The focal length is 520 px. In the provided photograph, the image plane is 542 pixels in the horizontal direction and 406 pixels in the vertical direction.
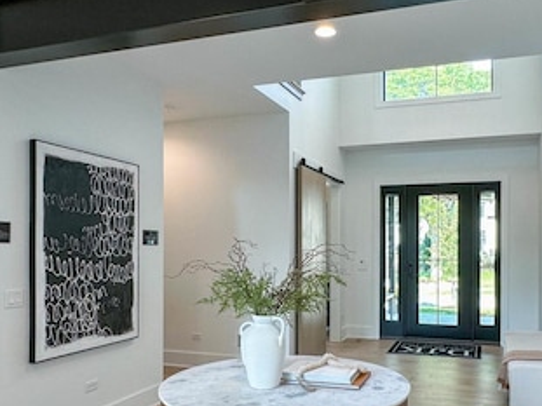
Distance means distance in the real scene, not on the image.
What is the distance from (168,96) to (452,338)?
4.91m

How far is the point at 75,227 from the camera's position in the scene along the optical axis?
3419 millimetres

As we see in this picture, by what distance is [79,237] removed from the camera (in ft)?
11.3

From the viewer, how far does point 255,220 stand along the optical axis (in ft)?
17.7

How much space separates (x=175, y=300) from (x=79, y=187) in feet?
7.99

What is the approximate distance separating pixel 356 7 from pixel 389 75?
505cm

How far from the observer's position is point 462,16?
112 inches

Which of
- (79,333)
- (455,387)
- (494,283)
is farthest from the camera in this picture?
(494,283)

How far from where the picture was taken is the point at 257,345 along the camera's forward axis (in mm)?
2113

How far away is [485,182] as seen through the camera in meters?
6.84

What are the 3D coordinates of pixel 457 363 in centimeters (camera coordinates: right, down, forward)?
(208, 179, 550)

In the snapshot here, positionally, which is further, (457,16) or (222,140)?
(222,140)

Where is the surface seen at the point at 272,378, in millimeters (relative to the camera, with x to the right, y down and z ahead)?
(13, 744, 2129)

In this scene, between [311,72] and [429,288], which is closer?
[311,72]

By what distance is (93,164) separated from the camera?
11.7 ft

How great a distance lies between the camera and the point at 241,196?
215 inches

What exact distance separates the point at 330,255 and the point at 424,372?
2.21 meters

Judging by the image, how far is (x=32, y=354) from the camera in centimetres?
310

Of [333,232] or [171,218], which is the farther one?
[333,232]

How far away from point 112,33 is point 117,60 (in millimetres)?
1170

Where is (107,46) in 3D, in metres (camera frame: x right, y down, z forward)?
(-0.83, -0.80, 2.81)

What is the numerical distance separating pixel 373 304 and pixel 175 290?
3.01m

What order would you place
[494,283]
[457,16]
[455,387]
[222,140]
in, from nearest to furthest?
[457,16] < [455,387] < [222,140] < [494,283]
